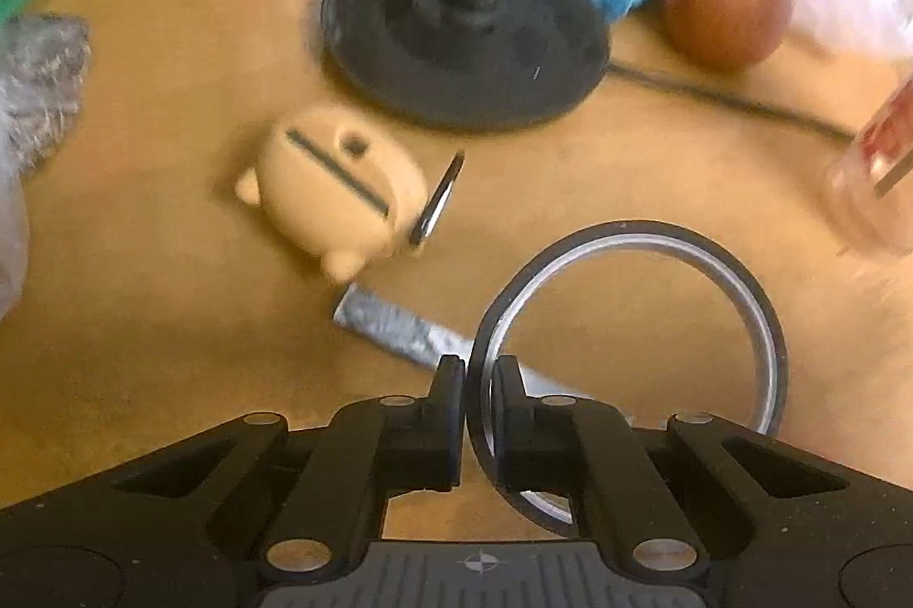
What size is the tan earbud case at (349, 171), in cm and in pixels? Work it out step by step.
True size: about 5.5 cm
Edge pixels: (287, 239), (386, 132)
Apparent size = sqrt((386 - 287)^2 + (239 - 132)^2) = 146 px
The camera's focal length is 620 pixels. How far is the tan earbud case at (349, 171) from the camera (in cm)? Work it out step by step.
Distance = focal length * true size / apparent size = 620 * 5.5 / 146 = 23.4 cm
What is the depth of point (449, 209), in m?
0.267
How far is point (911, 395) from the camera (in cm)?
26.0
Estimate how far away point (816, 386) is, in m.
0.254
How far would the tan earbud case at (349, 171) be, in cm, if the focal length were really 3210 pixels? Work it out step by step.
Distance = focal length * true size / apparent size = 3210 * 5.5 / 146 = 120.9 cm
